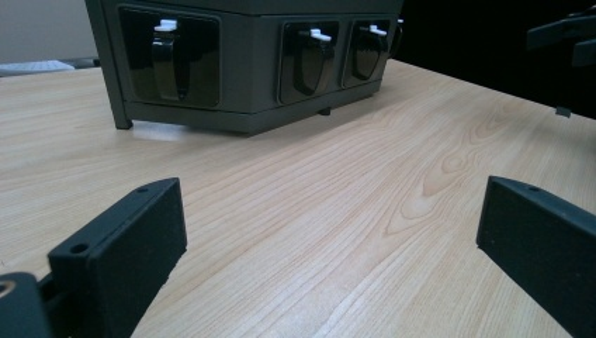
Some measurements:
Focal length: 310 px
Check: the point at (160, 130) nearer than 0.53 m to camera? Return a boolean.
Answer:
True
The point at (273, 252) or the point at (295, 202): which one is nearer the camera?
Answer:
The point at (273, 252)
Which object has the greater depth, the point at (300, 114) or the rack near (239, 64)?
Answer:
The point at (300, 114)
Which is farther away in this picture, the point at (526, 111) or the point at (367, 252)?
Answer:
The point at (526, 111)
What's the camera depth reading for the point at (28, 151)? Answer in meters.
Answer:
About 0.273 m
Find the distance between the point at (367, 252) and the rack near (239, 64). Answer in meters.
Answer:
About 0.209 m
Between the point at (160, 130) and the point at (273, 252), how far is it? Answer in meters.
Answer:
About 0.209 m
